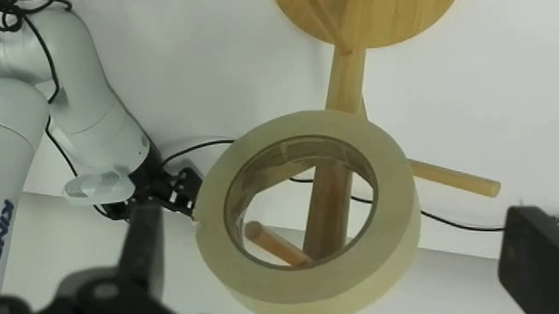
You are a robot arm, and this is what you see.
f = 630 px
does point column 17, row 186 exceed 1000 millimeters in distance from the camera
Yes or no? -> No
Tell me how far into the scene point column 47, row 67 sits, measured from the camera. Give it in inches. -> It's about 24.9 inches away.
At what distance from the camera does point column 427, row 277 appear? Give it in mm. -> The camera is 865 millimeters from point column 427, row 277.
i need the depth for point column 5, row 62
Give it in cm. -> 62.3 centimeters.
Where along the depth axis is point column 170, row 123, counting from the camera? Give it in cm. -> Close to 75.8 centimeters.
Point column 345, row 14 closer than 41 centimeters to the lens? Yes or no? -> No
